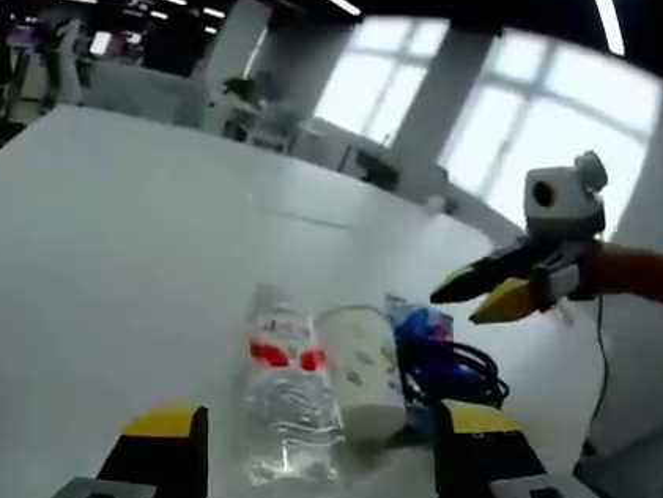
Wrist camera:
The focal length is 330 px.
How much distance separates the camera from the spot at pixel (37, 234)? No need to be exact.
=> The spot at pixel (37, 234) sits about 22 cm away.
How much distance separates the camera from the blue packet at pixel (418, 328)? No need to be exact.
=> The blue packet at pixel (418, 328) sits about 33 cm away.
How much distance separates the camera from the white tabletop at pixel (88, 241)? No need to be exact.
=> The white tabletop at pixel (88, 241) sits about 26 cm away.
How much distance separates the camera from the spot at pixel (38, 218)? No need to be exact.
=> The spot at pixel (38, 218) sits about 24 cm away.
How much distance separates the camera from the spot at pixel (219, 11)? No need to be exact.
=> The spot at pixel (219, 11) sits about 422 cm away.
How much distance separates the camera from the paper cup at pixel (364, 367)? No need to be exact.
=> The paper cup at pixel (364, 367) sits about 20 cm away.
